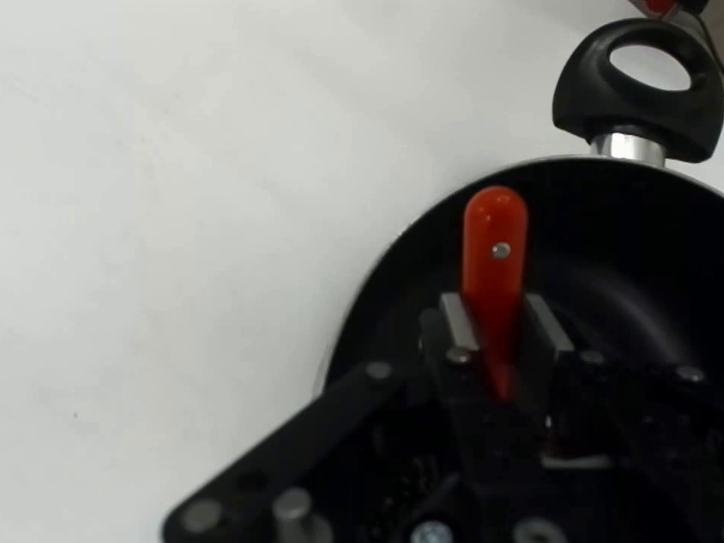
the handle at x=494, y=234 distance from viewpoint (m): 0.152
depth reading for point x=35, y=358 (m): 0.291
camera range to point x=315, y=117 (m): 0.344
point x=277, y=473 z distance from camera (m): 0.093
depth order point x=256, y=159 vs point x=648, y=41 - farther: point x=256, y=159
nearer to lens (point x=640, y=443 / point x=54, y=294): point x=640, y=443
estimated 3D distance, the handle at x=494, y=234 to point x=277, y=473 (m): 0.089
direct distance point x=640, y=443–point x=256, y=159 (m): 0.282
